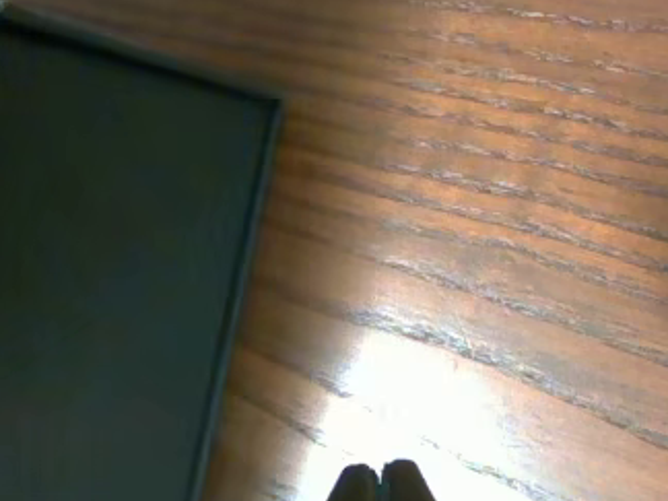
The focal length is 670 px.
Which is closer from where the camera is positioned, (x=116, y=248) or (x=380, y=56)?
(x=116, y=248)

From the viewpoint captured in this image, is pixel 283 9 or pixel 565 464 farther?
pixel 283 9

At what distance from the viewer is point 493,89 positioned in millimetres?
148

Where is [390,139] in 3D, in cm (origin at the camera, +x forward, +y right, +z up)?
(16.0, 1.4, 2.6)

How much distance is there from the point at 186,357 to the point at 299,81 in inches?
2.91

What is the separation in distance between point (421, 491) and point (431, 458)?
82 mm

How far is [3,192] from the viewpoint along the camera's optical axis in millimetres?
110

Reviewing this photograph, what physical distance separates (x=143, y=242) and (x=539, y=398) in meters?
0.091

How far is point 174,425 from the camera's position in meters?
0.165

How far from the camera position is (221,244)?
0.538 ft

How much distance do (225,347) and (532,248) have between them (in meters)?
0.083

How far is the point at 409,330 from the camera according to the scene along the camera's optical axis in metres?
0.160

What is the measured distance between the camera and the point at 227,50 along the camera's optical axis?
0.594 feet

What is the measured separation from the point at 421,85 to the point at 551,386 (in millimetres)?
75

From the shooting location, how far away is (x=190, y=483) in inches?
7.06

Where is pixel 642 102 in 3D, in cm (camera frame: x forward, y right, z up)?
(13.3, 6.3, 3.0)

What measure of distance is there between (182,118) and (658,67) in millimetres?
98

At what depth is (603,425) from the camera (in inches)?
5.49

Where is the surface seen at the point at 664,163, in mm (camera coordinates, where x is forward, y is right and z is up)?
(132, 67, 17)

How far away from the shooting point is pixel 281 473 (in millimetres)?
179
